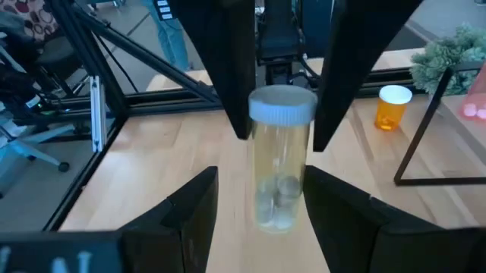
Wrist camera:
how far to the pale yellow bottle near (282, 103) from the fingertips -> about 3.6 cm
